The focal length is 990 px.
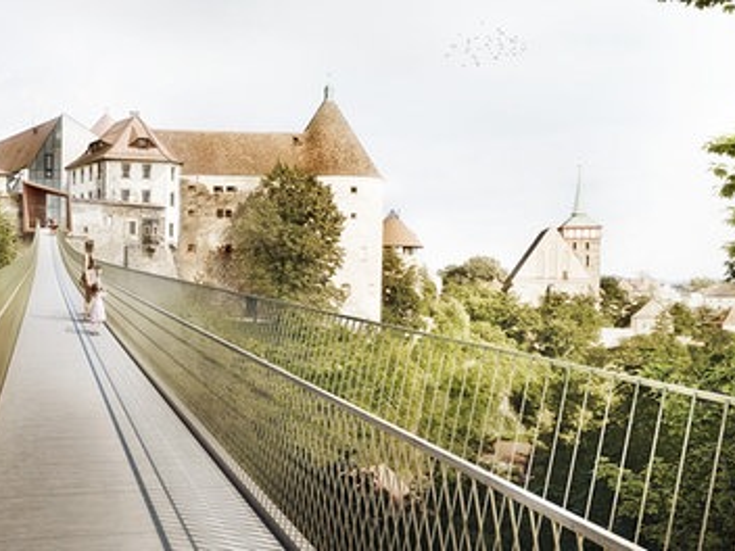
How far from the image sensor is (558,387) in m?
11.6

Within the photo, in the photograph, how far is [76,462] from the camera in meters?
7.24

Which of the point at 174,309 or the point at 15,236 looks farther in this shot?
the point at 15,236

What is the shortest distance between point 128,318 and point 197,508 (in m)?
10.3

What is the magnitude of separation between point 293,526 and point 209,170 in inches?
2749

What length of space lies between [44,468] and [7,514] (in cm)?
119

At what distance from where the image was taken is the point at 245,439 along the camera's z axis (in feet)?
23.4

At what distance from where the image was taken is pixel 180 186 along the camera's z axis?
7155cm

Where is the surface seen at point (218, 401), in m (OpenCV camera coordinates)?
(-1.25, 1.06, 8.23)

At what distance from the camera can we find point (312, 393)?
548cm

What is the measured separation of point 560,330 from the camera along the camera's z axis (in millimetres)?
64013

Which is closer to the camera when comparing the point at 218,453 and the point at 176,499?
the point at 176,499

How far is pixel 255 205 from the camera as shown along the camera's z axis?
6738 centimetres

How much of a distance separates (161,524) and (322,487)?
1.15 m

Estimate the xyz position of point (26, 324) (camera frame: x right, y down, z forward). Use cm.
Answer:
(-606, 87, 1715)

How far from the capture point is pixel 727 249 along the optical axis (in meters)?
18.5

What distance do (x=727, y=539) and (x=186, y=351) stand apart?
689cm

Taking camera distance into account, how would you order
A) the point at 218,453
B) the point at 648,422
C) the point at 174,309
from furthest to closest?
the point at 648,422 > the point at 174,309 > the point at 218,453

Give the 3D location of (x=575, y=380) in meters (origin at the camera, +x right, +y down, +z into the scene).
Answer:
(1.19, 0.61, 5.92)

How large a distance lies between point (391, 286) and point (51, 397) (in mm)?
66981

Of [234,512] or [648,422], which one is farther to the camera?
[648,422]

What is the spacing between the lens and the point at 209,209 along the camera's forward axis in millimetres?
71110

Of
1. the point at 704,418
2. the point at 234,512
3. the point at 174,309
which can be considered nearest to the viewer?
the point at 234,512
